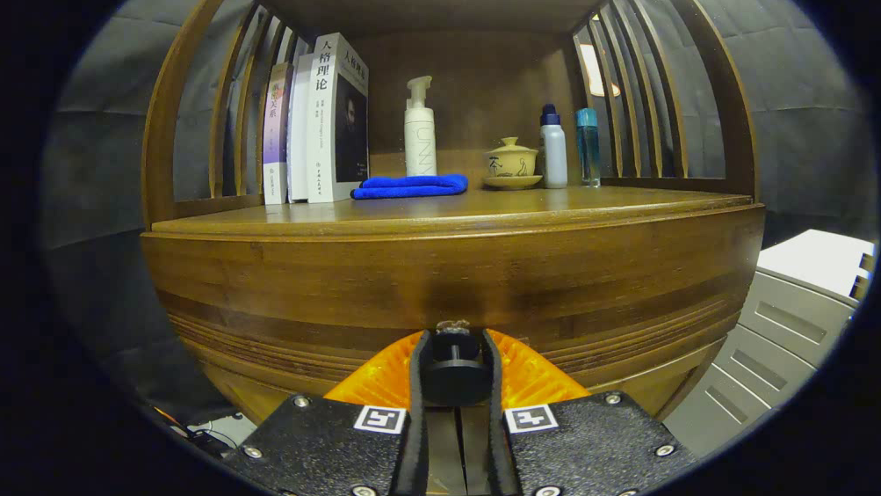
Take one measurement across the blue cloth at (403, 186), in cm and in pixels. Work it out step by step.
Actual size ≈ 14.2 cm
Edge pixels: (354, 189), (467, 184)
Size in the image = √((467 - 354)² + (189 - 184)²) = 113 px
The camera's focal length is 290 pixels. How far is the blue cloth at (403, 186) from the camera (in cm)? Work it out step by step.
Distance from the camera = focal length × actual size / size in the image = 290 × 14.2 / 113 = 36.4 cm
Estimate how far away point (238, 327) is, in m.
0.147
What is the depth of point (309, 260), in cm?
14.3
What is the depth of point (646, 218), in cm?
14.5
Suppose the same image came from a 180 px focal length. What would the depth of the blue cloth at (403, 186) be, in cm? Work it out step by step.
Distance from the camera = focal length × actual size / size in the image = 180 × 14.2 / 113 = 22.6 cm
